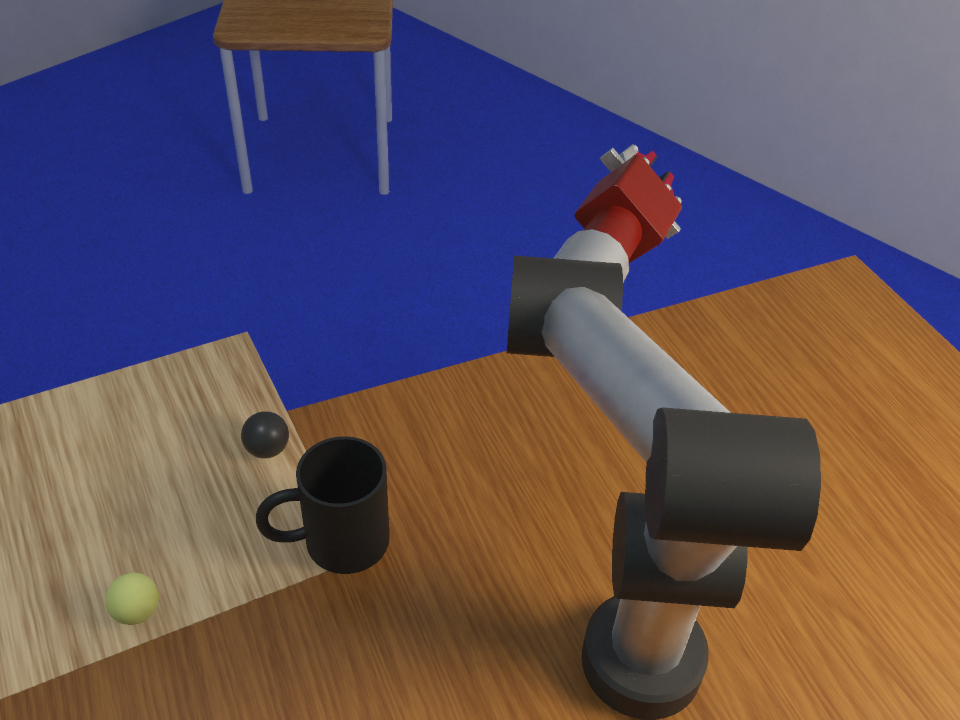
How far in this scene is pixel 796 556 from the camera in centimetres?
85.3

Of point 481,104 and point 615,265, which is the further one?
point 481,104

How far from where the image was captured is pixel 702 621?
80.4cm

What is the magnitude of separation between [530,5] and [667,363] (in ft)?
9.137

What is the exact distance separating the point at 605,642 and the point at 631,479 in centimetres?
19.4

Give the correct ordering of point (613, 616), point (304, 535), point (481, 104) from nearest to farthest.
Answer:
point (613, 616), point (304, 535), point (481, 104)

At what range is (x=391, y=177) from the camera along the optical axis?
2.832m

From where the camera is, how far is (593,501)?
88.6 centimetres

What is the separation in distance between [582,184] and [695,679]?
2242 mm

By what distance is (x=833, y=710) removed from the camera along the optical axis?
2.474 feet

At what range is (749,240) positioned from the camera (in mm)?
2685

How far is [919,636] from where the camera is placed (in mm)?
802

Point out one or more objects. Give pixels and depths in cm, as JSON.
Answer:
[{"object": "mug", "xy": [332, 525], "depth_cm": 77.4}]

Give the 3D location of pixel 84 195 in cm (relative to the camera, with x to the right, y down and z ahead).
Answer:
(-108.7, -45.2, 271.7)

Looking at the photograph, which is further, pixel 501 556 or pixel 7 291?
pixel 7 291

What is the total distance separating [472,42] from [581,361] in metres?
2.977

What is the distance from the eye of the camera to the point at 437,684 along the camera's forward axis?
75.7 cm

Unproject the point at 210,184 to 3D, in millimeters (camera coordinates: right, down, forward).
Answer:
(-756, -493, 2776)
